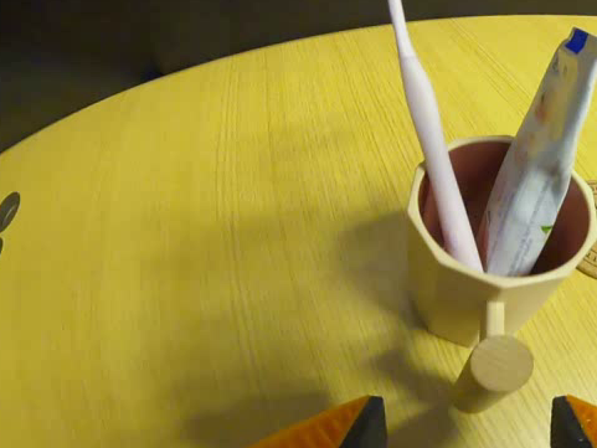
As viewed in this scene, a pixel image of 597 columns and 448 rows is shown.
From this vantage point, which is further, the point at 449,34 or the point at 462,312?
the point at 449,34

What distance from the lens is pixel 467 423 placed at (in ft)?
0.553

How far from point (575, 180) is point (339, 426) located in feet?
0.453

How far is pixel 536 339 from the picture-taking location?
0.182 meters

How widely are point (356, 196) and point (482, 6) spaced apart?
0.321m

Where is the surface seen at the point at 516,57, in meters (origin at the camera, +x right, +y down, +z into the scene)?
(0.204, -0.199, 0.328)

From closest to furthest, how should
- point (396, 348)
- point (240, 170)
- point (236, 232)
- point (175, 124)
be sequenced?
point (396, 348) → point (236, 232) → point (240, 170) → point (175, 124)

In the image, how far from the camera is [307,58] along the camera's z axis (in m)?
0.375

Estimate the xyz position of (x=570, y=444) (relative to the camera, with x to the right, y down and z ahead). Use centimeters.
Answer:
(7.4, 8.0, 8.4)

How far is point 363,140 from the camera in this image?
0.967 ft

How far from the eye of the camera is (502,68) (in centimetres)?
32.0

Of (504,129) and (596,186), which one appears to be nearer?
(596,186)

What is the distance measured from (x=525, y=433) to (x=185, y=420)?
19.3 centimetres

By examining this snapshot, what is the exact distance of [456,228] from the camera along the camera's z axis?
0.453 ft

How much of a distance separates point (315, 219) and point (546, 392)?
0.185 metres

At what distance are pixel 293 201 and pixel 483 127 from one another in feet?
0.533

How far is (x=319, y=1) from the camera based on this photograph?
1.142 feet

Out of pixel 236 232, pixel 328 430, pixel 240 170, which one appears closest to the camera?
pixel 328 430

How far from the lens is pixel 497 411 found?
168mm

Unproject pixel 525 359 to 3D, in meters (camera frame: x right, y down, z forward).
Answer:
(0.065, 0.048, 0.099)

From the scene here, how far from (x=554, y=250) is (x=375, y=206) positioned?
13.3 centimetres

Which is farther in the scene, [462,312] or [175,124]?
[175,124]

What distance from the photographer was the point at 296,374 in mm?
208
